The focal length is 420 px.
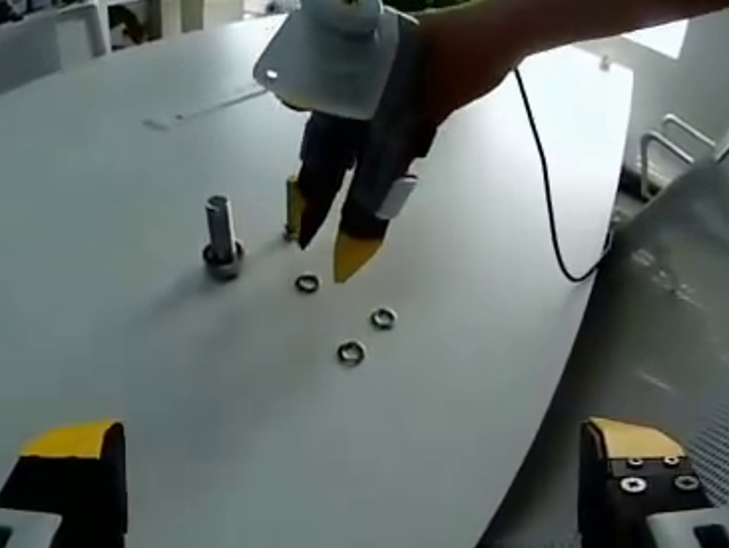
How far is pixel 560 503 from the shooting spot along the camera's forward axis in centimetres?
21.8

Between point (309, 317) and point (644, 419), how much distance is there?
0.28 m

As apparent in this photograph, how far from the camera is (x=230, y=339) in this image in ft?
0.92

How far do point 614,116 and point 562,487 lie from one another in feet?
3.23

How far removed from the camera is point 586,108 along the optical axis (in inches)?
34.27

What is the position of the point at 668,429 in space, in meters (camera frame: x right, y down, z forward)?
(0.244, 0.128, 0.258)

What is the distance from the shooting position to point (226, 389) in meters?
0.25

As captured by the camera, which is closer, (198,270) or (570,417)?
(570,417)

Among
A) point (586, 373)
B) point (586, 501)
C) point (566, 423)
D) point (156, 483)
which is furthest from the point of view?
point (586, 373)

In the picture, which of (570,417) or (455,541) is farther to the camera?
(570,417)

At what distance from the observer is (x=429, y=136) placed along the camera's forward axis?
245 millimetres

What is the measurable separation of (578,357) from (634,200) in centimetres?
144.1

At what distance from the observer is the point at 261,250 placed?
0.35 meters

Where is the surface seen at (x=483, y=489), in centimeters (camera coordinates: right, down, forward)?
(7.2, 12.9, 22.3)

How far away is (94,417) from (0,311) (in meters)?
0.15

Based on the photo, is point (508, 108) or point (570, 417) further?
point (508, 108)

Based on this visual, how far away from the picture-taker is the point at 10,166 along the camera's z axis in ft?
1.36

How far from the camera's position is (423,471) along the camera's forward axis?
0.754 ft

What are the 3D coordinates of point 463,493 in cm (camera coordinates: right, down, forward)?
(5.9, 12.9, 22.1)

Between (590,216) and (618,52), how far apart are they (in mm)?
2253

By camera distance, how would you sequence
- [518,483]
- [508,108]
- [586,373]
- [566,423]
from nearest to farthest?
[518,483] < [566,423] < [586,373] < [508,108]

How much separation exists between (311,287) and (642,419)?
29.0 cm

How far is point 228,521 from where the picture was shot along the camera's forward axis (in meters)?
0.19
